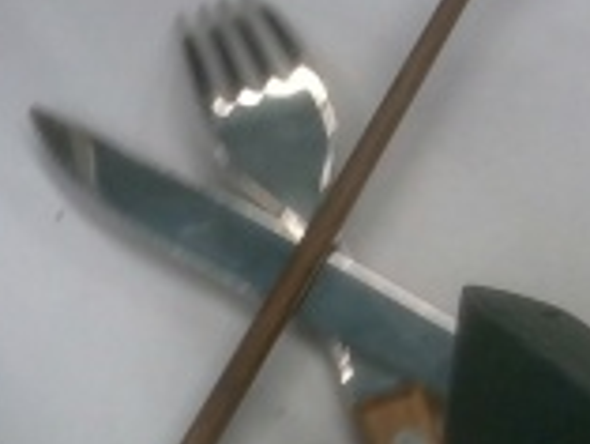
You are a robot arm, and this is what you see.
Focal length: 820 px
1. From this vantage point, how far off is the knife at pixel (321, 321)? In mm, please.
164 mm
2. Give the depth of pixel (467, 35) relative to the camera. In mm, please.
195 mm
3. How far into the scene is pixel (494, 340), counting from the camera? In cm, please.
9.5 cm
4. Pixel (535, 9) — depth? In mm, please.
197 mm
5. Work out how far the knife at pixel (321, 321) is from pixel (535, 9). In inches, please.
3.4 in
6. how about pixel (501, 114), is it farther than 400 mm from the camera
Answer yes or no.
No
